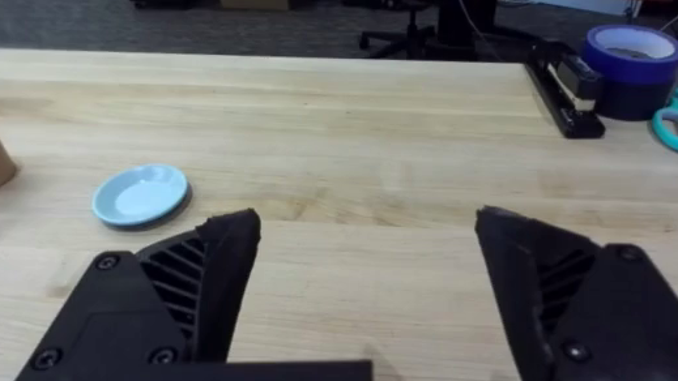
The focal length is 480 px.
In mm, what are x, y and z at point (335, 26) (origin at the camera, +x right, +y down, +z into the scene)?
(-22, -994, 2887)

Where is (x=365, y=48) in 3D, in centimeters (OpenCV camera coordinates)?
(14.7, -79.3, 265.7)

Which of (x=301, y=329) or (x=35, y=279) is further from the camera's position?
(x=35, y=279)

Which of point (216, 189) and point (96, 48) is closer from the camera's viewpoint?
point (216, 189)

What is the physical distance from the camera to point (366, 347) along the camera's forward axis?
0.315 metres

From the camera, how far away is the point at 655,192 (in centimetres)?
41.4

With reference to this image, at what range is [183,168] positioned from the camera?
47.0 cm

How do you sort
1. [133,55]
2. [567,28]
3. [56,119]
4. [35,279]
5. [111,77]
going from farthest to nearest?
[567,28]
[133,55]
[111,77]
[56,119]
[35,279]

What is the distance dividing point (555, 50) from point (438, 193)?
0.273 m

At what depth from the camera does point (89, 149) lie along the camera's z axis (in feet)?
1.650

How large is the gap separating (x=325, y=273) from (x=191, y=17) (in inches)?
120.40

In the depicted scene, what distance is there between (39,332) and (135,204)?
12.6 centimetres

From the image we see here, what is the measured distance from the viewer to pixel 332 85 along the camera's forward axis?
584 mm

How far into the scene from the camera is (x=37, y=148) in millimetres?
509

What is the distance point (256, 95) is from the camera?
1.875 ft

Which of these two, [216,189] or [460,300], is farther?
[216,189]

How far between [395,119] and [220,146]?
7.39 inches

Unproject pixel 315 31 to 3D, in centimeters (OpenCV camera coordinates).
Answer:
(-13.8, -94.6, 284.3)

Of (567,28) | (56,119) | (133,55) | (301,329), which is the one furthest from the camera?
(567,28)

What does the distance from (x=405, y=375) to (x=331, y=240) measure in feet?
0.417

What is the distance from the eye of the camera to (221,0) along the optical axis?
3.092 metres

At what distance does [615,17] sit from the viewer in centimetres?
278.2

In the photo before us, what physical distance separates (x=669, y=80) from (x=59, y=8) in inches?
145.28
